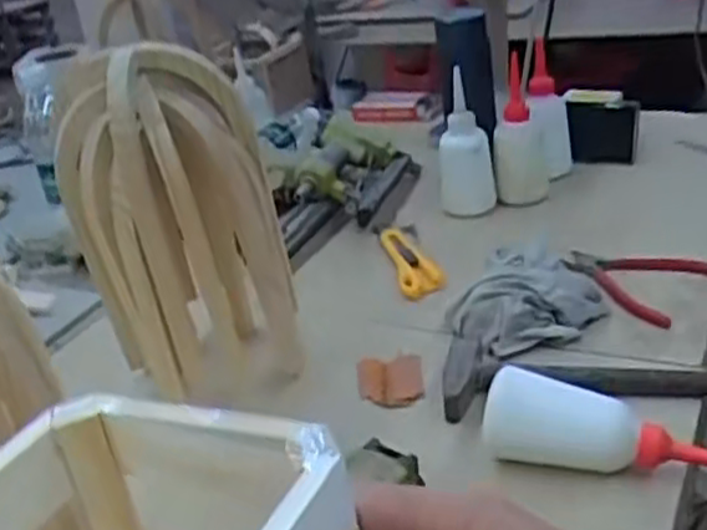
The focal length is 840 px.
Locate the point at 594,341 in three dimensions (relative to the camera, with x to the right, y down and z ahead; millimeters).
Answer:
(203, 64, 699)

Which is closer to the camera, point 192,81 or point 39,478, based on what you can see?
point 39,478

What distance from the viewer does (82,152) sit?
2.059 feet

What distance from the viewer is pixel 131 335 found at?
708 millimetres

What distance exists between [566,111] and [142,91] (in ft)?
1.76

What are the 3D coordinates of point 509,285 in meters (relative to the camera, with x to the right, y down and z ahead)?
(0.135, 0.018, 0.721)

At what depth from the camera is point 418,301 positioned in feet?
2.67

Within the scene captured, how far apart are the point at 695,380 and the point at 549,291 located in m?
0.14

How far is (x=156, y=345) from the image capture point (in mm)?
678

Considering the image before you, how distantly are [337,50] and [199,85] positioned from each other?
1453 millimetres

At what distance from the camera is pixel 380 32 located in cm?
185.6

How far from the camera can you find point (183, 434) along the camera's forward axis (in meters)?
0.29

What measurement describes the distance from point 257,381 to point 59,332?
0.29 meters

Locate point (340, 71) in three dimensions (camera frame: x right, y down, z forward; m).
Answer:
(-0.035, -0.517, 2.231)

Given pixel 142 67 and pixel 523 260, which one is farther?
pixel 523 260

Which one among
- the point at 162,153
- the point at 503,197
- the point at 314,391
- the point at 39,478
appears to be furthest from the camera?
the point at 503,197

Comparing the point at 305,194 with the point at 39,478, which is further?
the point at 305,194

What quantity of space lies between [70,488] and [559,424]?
0.39 m

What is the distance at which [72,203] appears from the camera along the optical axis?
65.2 cm

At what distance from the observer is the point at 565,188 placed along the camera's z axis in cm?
94.3

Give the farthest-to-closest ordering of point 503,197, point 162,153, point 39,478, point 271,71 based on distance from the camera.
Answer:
point 271,71 → point 503,197 → point 162,153 → point 39,478

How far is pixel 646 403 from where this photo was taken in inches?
24.69

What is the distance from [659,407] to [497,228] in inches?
13.57
